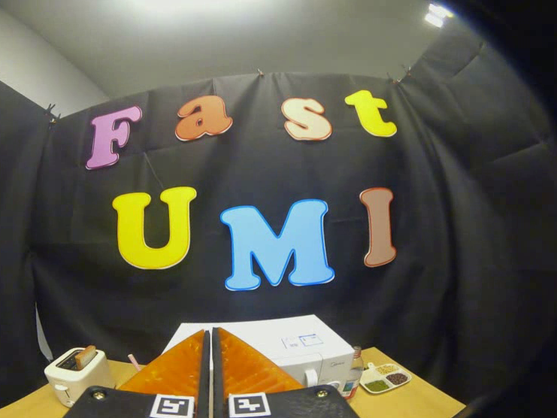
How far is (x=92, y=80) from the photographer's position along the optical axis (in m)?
1.64

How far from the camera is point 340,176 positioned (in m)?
0.85

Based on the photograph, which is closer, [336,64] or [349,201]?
[349,201]

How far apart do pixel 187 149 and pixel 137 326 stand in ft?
2.49

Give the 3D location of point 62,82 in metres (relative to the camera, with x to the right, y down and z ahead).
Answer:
(-1.636, -1.331, 1.177)

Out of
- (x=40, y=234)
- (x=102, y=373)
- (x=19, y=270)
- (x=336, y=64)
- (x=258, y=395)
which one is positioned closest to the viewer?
(x=258, y=395)

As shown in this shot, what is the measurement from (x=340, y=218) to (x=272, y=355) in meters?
0.54

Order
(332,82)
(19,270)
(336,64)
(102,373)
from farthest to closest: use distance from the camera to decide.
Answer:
(336,64)
(332,82)
(19,270)
(102,373)

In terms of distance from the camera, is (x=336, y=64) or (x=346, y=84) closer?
(x=346, y=84)

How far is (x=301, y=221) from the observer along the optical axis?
0.79 metres

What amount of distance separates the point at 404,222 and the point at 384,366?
0.58 metres

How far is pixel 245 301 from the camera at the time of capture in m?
0.71

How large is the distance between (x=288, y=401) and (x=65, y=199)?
106.7 cm

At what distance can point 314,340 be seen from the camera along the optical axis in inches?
19.68

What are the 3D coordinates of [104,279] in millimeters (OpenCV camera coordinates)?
(-593, 278, 666)

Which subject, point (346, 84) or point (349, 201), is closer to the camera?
point (349, 201)

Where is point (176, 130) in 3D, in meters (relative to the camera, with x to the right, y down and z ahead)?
(-0.375, -0.362, 0.856)

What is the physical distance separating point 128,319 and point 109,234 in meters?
0.36

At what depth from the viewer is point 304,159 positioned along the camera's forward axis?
85.7 cm

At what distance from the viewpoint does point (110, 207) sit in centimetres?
73.4

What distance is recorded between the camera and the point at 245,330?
0.58 meters

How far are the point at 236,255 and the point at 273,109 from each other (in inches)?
25.89

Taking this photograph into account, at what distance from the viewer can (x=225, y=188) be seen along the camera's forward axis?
2.621ft
